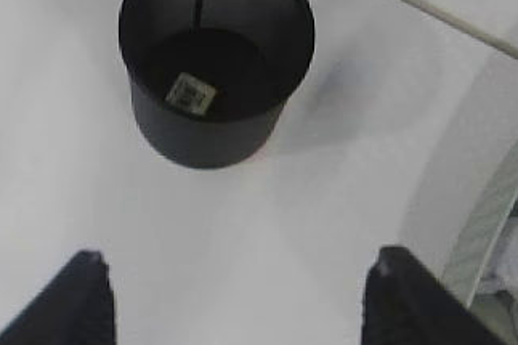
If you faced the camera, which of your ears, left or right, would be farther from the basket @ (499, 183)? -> Right.
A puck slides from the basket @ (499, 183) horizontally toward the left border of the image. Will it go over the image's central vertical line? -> Yes.
